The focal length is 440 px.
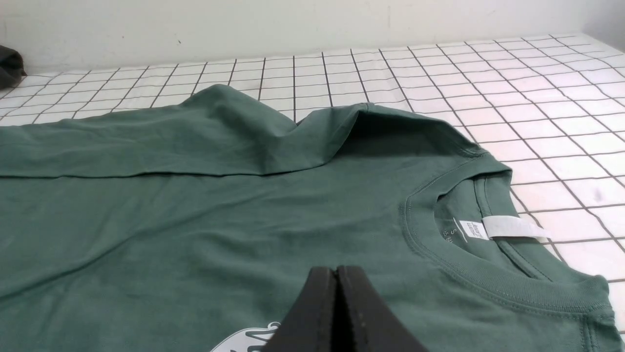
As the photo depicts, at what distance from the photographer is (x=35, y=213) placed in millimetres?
404

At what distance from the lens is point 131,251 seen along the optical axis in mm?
356

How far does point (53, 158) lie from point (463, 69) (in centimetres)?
52.8

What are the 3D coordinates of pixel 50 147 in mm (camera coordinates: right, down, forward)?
(-302, -41, 494)

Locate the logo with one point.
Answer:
[243, 340]

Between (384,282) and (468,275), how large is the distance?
0.059 meters

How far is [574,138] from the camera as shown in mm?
455

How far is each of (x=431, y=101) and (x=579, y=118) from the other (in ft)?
0.532

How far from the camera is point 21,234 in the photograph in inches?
14.93

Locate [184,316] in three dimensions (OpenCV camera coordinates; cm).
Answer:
(-9.3, 8.9, 29.9)

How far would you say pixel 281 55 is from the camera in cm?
74.0

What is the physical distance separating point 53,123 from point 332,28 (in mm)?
430

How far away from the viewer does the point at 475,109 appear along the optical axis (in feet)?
1.721

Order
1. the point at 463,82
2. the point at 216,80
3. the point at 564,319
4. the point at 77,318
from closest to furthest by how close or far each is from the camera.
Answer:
the point at 564,319 → the point at 77,318 → the point at 463,82 → the point at 216,80

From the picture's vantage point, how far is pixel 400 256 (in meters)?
0.331

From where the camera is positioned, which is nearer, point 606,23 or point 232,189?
point 232,189

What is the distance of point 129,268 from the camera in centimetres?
34.0

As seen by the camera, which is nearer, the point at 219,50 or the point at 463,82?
the point at 463,82
